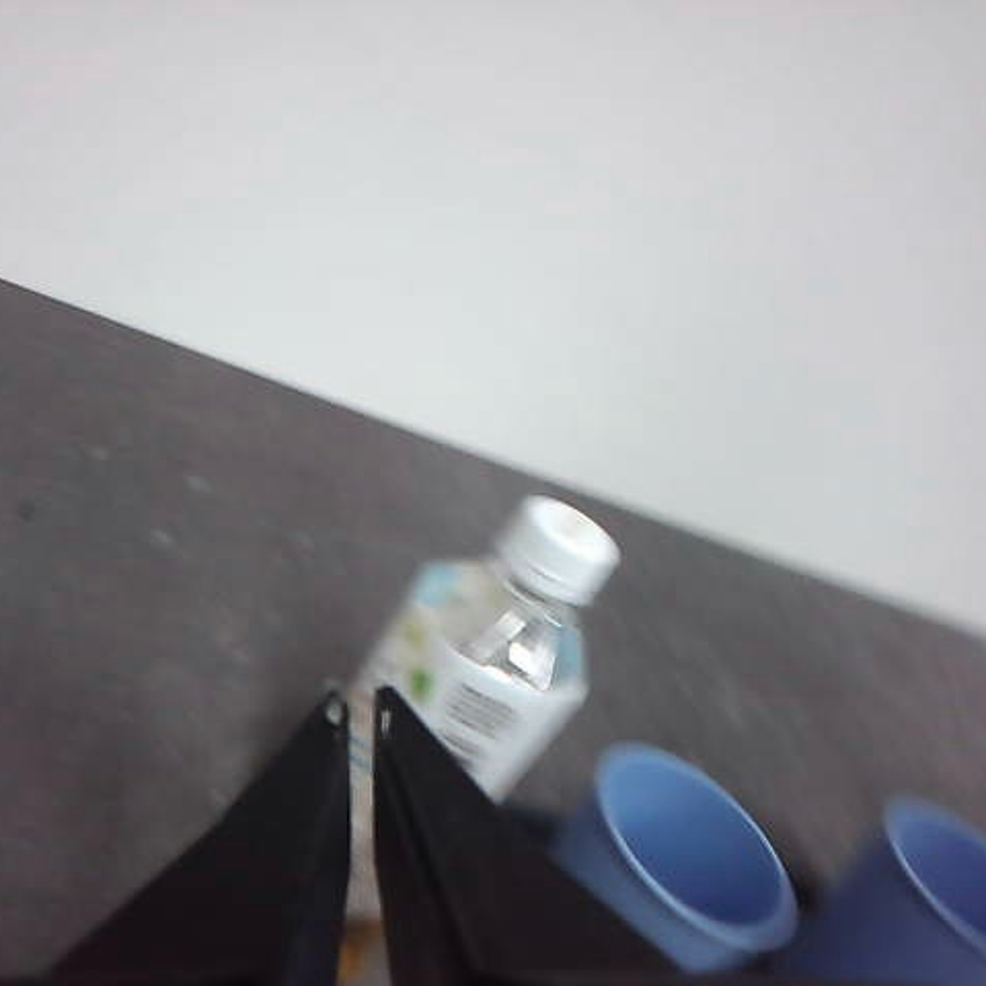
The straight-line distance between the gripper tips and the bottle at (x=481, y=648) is 0.161 meters.
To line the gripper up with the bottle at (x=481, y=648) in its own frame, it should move 0.035 meters right and 0.070 meters down.
